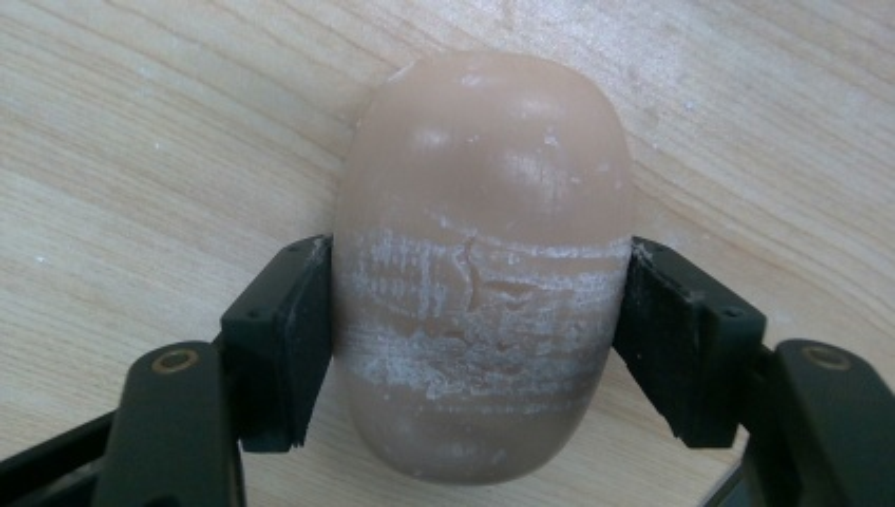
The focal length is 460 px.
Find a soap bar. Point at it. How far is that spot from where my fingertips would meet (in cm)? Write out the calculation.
Where the fingertips would meet: at (483, 279), depth ≈ 11.2 cm
Soap bar: at (482, 231), depth ≈ 7.0 cm
Forward = object depth − fingertip depth = 7.0 − 11.2 = -4.2 cm
Right of the fingertips ≈ -0.3 cm
Down from the fingertips ≈ -1.0 cm
Distance = √(forward² + right² + down²) = √((-4.2)² + (-0.3)² + (-1.0)²) = 4.3 cm
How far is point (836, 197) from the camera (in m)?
0.106
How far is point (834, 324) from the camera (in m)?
0.116
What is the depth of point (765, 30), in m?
0.094
